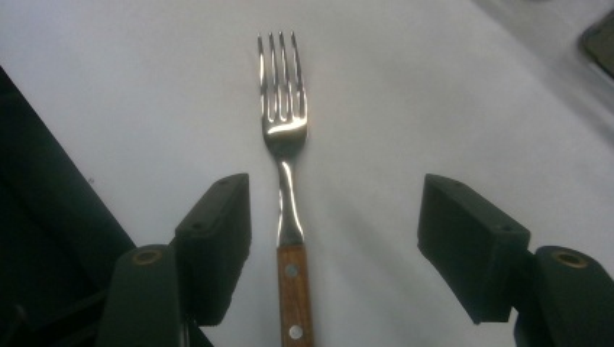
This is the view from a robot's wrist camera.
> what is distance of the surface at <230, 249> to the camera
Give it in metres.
Looks like 0.082 metres.
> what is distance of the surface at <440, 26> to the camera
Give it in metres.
Looks like 0.170 metres.
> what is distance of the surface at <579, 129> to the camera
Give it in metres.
Looks like 0.157 metres.
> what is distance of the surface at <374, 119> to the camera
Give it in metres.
Looks like 0.165 metres.
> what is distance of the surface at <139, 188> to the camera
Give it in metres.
Looks like 0.168 metres.
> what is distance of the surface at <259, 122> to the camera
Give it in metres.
Looks like 0.169 metres.
